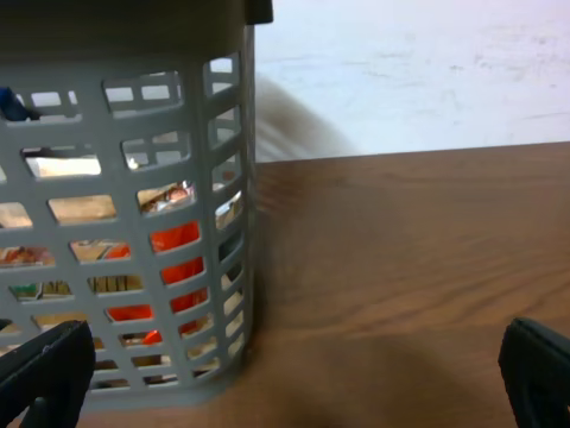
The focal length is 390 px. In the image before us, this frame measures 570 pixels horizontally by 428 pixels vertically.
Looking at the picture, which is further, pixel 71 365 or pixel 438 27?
pixel 438 27

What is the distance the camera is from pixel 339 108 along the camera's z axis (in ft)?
1.91

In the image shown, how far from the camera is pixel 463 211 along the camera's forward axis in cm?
47.5

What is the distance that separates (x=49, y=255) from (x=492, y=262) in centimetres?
39.1

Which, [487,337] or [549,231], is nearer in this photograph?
[487,337]

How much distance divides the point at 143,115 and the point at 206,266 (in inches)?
3.44

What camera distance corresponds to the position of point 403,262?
1.323 feet

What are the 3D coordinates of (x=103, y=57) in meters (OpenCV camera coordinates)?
(-0.059, -0.051, 0.128)

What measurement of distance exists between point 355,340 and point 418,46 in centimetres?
42.4

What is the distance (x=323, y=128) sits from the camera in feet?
1.97

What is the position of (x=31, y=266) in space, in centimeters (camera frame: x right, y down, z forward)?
(-11.7, 2.4, 18.1)

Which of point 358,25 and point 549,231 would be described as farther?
point 358,25

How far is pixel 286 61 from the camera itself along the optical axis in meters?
0.54

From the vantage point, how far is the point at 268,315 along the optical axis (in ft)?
1.17

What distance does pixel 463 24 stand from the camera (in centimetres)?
52.2

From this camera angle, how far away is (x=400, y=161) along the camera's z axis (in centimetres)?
60.2

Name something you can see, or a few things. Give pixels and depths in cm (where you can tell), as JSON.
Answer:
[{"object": "basket", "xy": [223, 178]}, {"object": "white wall", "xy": [443, 71], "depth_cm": 55.7}]

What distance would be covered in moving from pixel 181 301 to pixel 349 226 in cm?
28.4
